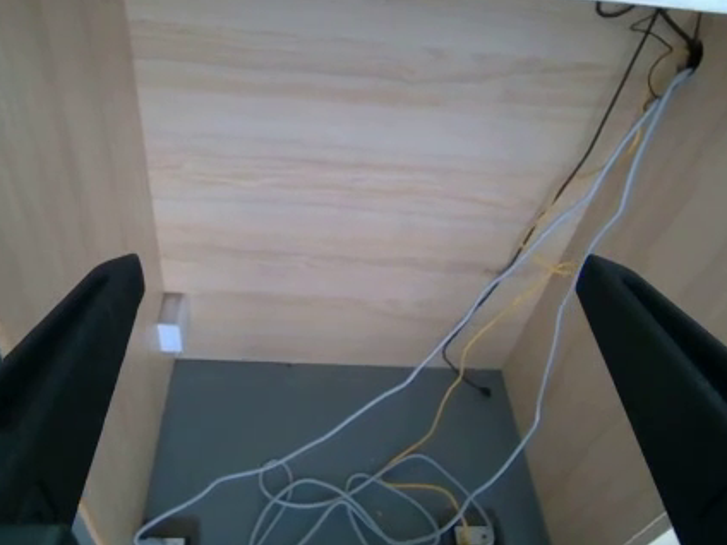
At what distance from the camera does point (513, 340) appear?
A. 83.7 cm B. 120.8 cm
B.
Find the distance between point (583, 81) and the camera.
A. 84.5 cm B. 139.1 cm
A.
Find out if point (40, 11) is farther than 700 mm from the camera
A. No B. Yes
A.
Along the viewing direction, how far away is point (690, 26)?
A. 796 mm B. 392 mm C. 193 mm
A.
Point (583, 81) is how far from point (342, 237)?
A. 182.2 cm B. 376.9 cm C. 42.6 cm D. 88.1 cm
C.
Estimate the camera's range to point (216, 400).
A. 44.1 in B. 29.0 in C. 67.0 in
A.
